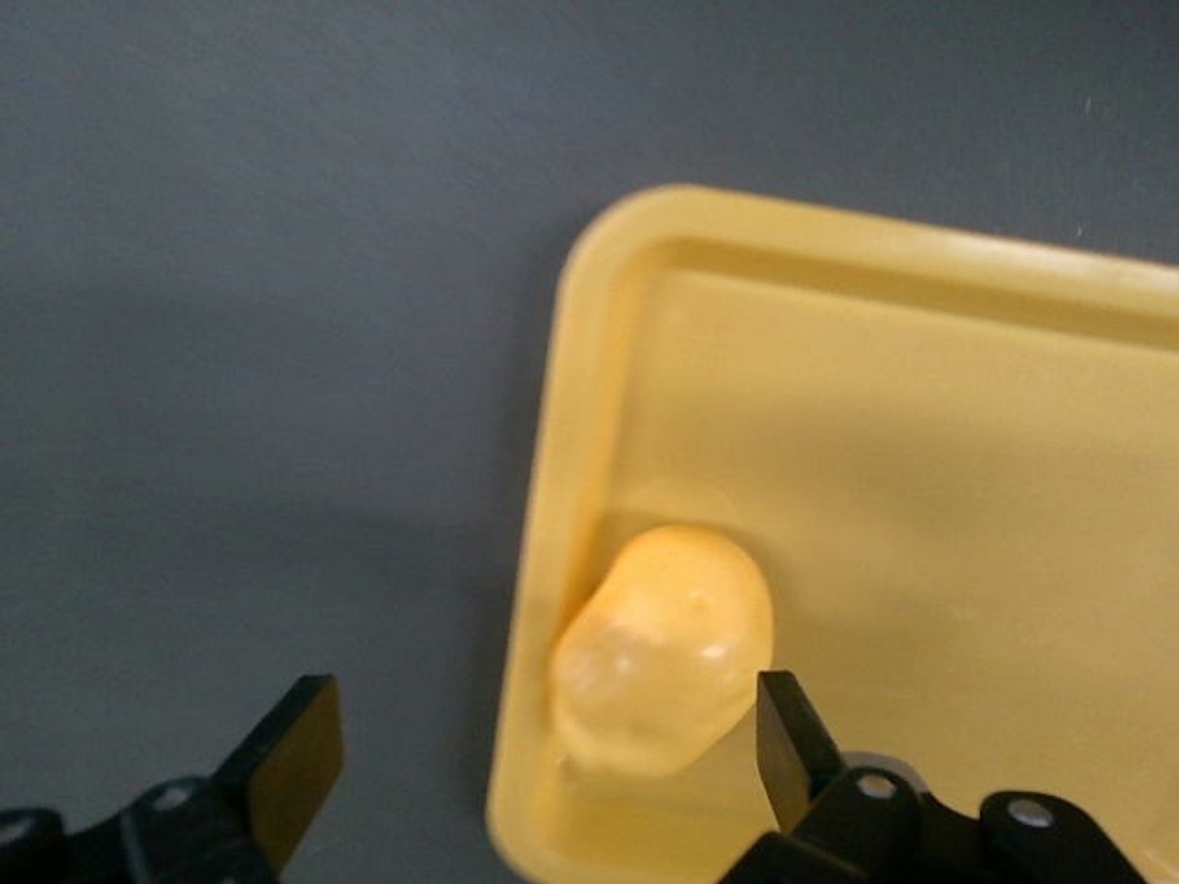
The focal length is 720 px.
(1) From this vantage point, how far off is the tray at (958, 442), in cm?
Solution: approx. 25.0 centimetres
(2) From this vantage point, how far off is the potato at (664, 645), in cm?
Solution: approx. 22.4 centimetres
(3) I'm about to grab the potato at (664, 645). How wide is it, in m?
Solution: approx. 0.063 metres
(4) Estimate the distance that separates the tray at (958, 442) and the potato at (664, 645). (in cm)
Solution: approx. 12.7 centimetres
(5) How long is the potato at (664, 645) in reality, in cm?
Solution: approx. 9.3 centimetres
